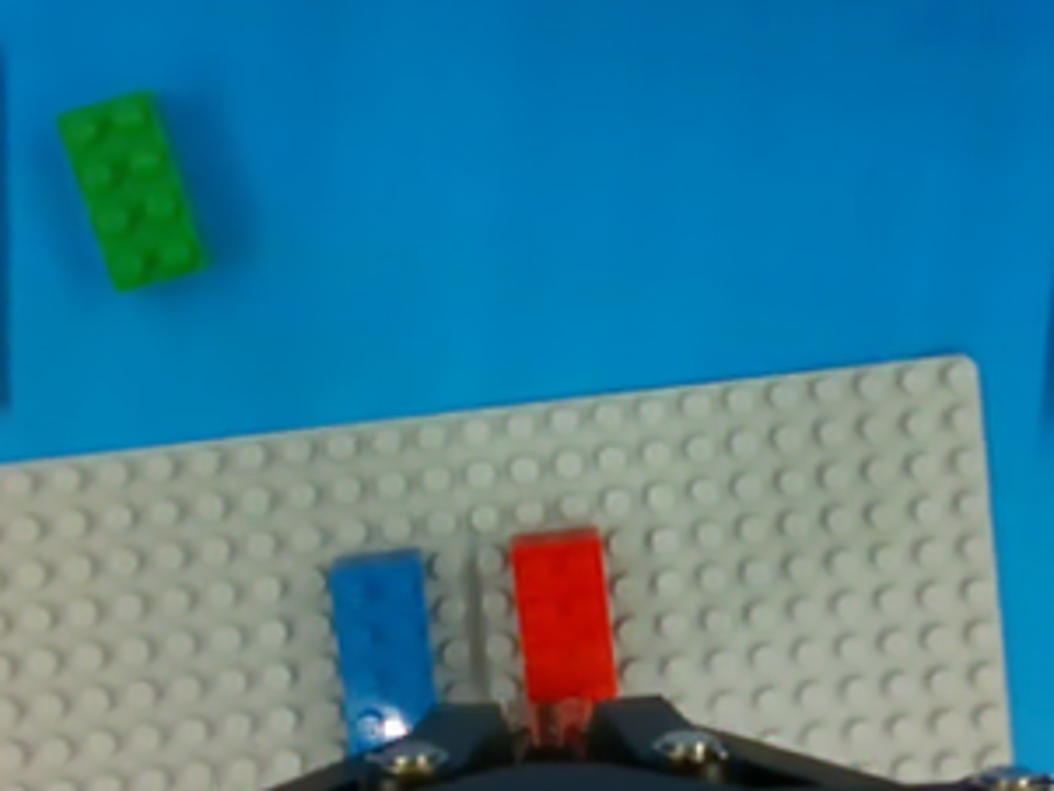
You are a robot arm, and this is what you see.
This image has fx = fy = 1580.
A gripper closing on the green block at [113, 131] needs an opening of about 1.7 centimetres.
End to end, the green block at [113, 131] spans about 3.1 centimetres.
